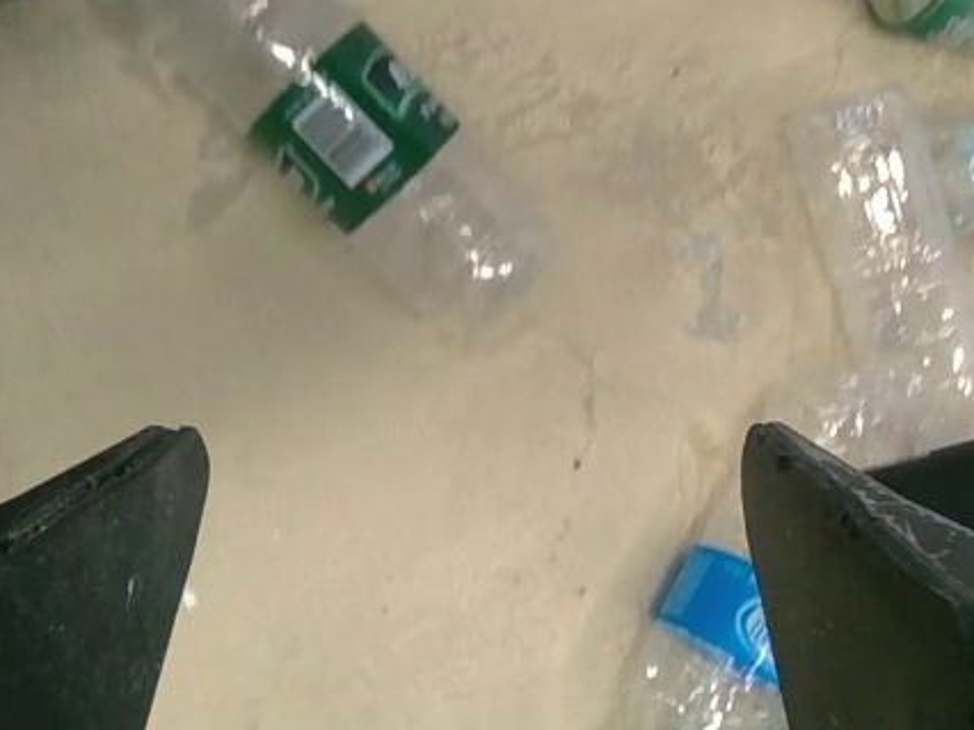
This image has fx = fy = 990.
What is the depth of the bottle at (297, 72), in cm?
36.7
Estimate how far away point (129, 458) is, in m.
0.124
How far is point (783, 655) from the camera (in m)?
0.128
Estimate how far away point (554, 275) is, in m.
0.453
